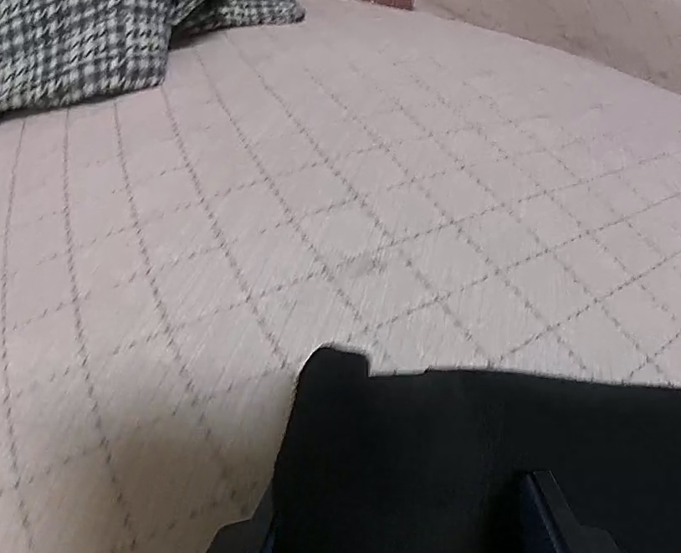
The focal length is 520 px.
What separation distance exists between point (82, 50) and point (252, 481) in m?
0.32

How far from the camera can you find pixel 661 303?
0.20 meters

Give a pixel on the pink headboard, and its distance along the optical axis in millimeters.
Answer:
(585,6), 467 millimeters

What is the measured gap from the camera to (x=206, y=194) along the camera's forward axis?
233mm

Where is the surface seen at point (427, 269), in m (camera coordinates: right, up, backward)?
(0.034, 0.003, -0.201)

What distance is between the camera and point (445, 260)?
0.674 ft

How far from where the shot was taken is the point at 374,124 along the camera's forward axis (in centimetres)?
28.7

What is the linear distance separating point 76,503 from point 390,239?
6.03 inches

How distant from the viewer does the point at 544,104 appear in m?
0.33

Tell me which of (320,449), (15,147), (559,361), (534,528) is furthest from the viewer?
(15,147)

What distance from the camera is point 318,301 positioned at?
186 mm

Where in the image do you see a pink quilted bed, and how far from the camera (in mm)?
[333,214], 224 mm

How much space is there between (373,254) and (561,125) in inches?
7.63

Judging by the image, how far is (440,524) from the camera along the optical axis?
105mm

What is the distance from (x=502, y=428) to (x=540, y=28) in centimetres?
52.2

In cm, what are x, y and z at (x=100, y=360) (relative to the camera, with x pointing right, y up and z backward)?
(-8.5, -2.6, -16.6)

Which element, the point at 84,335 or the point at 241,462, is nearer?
the point at 241,462

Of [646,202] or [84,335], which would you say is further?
[646,202]

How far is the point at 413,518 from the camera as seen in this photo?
0.10 meters
